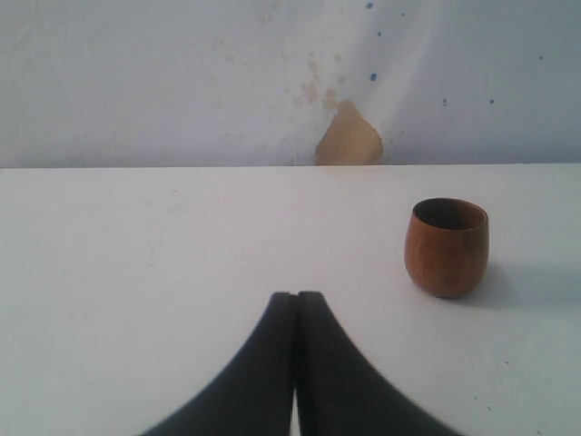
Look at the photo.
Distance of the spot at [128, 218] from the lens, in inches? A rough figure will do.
23in
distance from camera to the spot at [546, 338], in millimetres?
371mm
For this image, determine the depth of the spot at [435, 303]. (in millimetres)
409mm
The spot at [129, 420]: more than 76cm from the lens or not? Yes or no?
No
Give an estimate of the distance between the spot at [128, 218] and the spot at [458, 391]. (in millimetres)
426mm
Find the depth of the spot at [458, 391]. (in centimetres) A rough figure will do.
33cm
